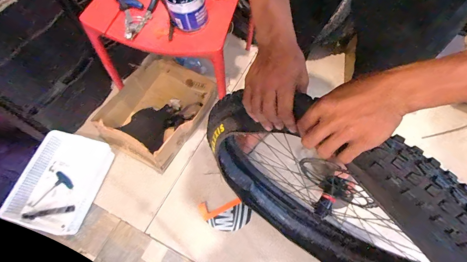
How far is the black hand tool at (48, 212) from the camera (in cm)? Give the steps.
Edge pixels: (21, 217), (75, 207)
Physical span across the line of sight ≈ 19.0 cm
Span in pixels = sqrt((75 - 21)^2 + (217 - 207)^2) = 55 px
Focal length ≈ 260 px
Depth = focal length * physical span / span in pixels = 260 * 19.0 / 55 = 89.8 cm
